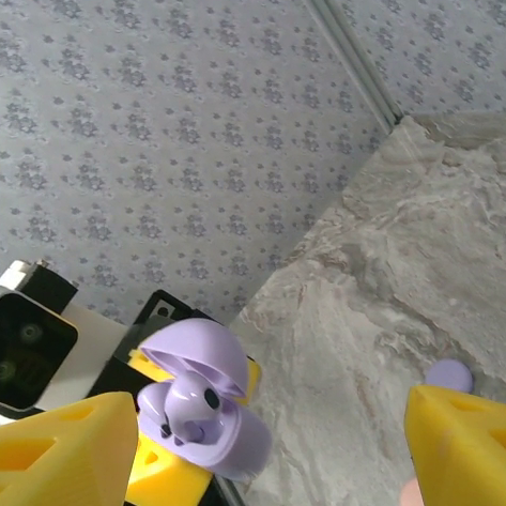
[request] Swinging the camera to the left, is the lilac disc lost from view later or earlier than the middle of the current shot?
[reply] earlier
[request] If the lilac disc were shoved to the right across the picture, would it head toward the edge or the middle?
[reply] the edge
